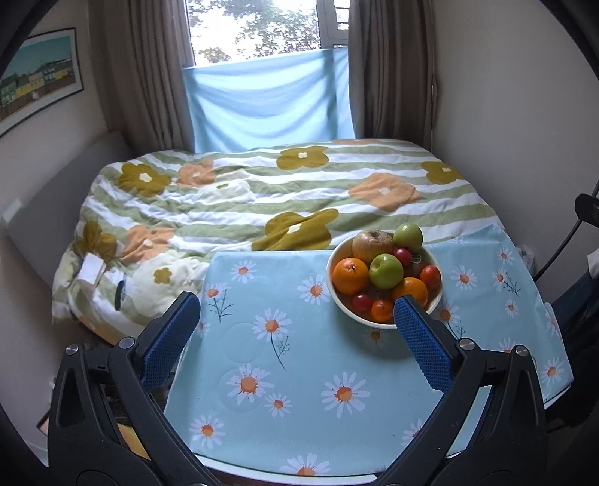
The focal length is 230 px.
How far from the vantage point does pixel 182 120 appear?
1.303 m

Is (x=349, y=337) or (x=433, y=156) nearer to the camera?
(x=349, y=337)

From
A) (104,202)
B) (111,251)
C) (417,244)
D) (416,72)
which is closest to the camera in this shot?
(417,244)

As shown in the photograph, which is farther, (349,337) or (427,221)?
(427,221)

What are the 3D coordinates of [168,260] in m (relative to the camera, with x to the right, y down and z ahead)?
(-0.449, 0.110, 0.705)

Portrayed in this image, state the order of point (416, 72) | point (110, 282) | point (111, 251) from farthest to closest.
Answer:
point (416, 72) → point (111, 251) → point (110, 282)

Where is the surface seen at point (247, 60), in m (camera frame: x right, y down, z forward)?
(-0.329, -1.092, 1.174)

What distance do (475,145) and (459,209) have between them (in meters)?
0.521

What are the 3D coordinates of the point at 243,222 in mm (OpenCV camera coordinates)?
(-203, -22, 837)

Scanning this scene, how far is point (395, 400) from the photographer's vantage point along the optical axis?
0.226 metres

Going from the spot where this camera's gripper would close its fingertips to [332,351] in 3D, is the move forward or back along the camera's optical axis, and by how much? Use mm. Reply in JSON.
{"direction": "forward", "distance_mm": 169}

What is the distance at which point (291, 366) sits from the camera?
0.287 meters

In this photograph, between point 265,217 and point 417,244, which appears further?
point 265,217

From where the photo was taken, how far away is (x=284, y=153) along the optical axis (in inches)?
46.59

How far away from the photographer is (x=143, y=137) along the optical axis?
122.4 centimetres

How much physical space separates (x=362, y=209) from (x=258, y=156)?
66.1cm

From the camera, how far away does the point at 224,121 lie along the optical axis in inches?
55.83

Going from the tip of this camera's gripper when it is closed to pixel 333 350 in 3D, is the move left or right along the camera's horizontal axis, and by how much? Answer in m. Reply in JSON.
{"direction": "right", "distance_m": 0.052}

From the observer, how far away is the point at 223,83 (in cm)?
124.9

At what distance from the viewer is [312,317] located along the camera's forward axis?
34.5cm

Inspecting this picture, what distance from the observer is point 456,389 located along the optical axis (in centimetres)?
4.3

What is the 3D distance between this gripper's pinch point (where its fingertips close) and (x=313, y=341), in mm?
229

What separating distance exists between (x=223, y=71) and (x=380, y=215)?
132.6 centimetres

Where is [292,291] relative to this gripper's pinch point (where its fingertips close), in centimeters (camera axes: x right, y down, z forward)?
(-0.9, 7.3, 25.7)

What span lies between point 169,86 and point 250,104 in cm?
57.3

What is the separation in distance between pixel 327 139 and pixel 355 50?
68.6 cm

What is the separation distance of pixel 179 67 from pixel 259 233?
48.67 inches
